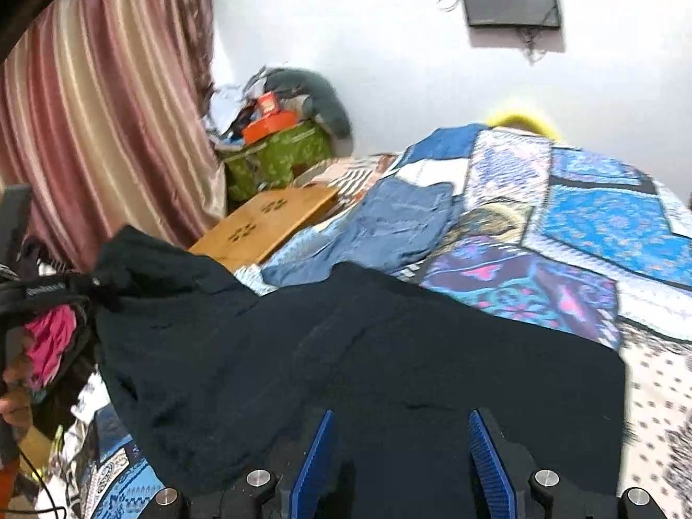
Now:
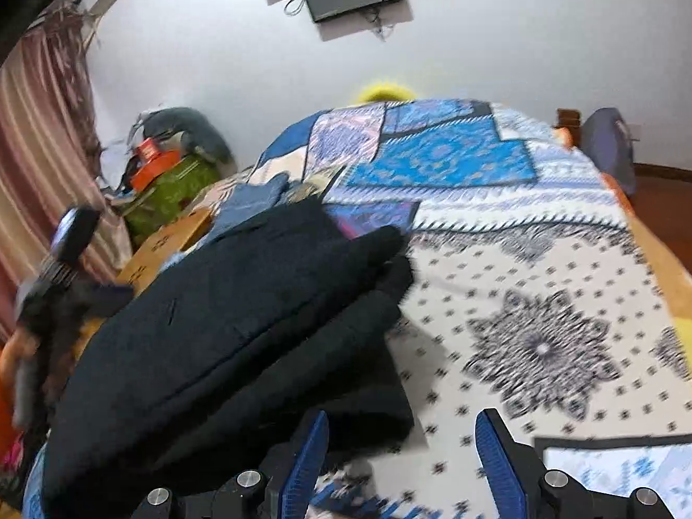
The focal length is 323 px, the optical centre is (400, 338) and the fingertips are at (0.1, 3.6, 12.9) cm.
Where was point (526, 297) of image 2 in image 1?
out of view
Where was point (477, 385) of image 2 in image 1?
[670, 490]
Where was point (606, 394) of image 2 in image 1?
out of view
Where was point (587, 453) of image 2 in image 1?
out of view
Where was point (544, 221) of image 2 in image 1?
out of view
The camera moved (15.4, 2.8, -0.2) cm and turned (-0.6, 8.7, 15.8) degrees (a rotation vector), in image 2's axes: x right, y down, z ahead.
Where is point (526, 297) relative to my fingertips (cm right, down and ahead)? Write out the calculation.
In image 1: out of view, so can't triangulate
Depth: about 23.0 cm
Right of the camera: about 9.5 cm
Down from the camera: about -3.1 cm
From the fingertips = (right, down, depth) - fingertips = (9.5, -3.1, 23.0) - (0.1, 3.6, 12.9) = (9.4, -6.7, 10.1) cm
Between the fingers? no
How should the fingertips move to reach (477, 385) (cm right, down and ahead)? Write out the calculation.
In image 1: (670, 490)
Lens distortion: too large to triangulate
Depth: about 19.1 cm
Right of the camera: about 4.7 cm
Down from the camera: about 2.9 cm
From the fingertips = (right, down, depth) - fingertips = (4.7, 2.9, 19.1) - (0.1, 3.6, 12.9) = (4.6, -0.7, 6.2) cm
Between the fingers? no
